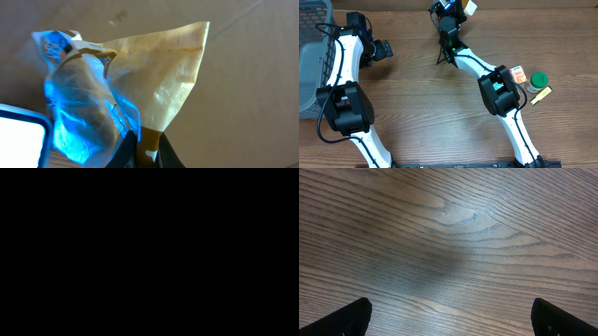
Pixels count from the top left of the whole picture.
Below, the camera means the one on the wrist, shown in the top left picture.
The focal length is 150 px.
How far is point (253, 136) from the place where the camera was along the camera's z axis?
37.1cm

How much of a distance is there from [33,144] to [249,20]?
0.29 metres

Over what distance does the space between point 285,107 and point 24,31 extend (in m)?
0.47

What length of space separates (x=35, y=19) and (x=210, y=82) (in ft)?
0.81

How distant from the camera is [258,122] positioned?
1.109 ft

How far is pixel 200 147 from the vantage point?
35.3cm

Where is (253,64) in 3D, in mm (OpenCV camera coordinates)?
(169, -31, 241)

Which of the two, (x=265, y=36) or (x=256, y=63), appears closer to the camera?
(x=265, y=36)

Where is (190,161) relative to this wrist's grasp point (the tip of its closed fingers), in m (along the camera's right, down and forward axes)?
(0.107, 0.162, 0.286)

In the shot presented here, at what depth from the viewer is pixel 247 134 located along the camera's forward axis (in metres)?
0.36

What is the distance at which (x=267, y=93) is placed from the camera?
28.7 cm

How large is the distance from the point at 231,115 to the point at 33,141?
0.33m

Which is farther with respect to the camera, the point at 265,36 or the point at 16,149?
the point at 265,36

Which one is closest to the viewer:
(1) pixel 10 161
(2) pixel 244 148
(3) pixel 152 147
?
(3) pixel 152 147

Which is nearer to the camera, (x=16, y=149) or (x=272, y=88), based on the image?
(x=16, y=149)

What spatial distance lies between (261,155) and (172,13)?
49.3cm

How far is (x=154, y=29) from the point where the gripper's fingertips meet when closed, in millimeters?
134

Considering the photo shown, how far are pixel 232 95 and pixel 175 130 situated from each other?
0.12 m

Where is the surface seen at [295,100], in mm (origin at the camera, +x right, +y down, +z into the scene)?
(307, 37, 314)

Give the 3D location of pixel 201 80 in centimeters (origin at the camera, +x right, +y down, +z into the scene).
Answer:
(8.5, -0.4, 24.1)

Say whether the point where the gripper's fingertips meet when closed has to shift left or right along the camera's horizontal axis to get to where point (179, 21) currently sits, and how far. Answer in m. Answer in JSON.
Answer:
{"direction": "right", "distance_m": 0.038}

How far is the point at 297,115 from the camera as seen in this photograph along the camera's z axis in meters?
0.35

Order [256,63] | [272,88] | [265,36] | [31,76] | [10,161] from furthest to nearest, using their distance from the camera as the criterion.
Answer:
[272,88] → [256,63] → [265,36] → [31,76] → [10,161]

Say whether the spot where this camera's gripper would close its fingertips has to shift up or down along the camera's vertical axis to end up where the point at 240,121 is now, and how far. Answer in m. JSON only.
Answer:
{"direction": "down", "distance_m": 0.046}

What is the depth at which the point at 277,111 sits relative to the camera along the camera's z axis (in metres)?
0.33

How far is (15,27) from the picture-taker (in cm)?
15.8

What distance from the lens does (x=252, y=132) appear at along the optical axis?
0.36 m
